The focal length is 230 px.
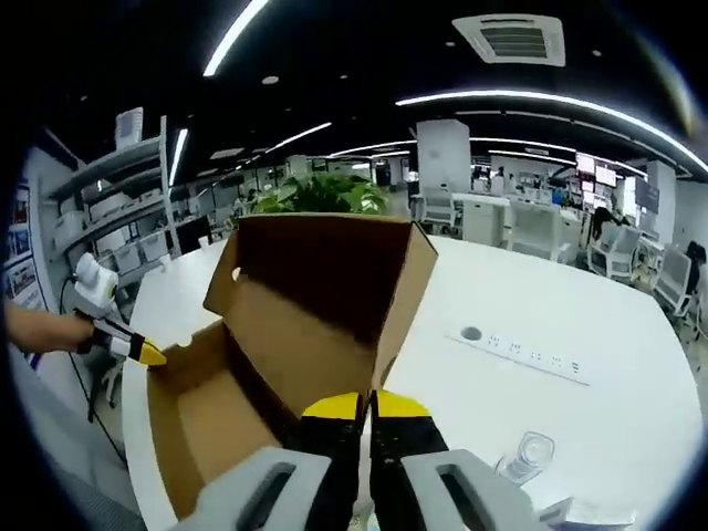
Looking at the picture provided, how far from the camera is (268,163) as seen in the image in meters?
5.504

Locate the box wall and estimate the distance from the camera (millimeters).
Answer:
[178,386], 256 millimeters

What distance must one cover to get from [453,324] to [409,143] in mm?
6047

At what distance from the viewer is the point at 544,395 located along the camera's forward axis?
0.232 metres

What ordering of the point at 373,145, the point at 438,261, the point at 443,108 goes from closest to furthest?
the point at 438,261 → the point at 443,108 → the point at 373,145

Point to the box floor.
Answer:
(210, 431)

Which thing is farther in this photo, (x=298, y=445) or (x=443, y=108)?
(x=443, y=108)

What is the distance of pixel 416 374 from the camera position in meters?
0.318

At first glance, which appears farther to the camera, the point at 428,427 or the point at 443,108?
the point at 443,108

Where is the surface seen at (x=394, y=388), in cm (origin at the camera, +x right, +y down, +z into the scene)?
(3.9, 14.4, 29.7)

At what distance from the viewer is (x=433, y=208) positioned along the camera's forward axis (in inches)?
122.13

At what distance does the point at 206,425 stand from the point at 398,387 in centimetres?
28.2

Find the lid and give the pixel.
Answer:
(321,289)

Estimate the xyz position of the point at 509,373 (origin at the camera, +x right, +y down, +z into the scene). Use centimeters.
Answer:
(21.8, 13.6, 28.8)

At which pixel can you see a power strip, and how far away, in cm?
[521,347], 32.9 cm

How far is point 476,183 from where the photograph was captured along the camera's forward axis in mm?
4701

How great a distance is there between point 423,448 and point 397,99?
4896 millimetres

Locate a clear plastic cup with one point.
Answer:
(524, 454)

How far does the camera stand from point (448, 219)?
9.785ft

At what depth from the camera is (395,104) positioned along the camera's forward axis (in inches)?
139.47

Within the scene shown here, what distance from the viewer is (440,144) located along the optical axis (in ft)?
15.041

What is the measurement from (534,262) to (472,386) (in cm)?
63.0
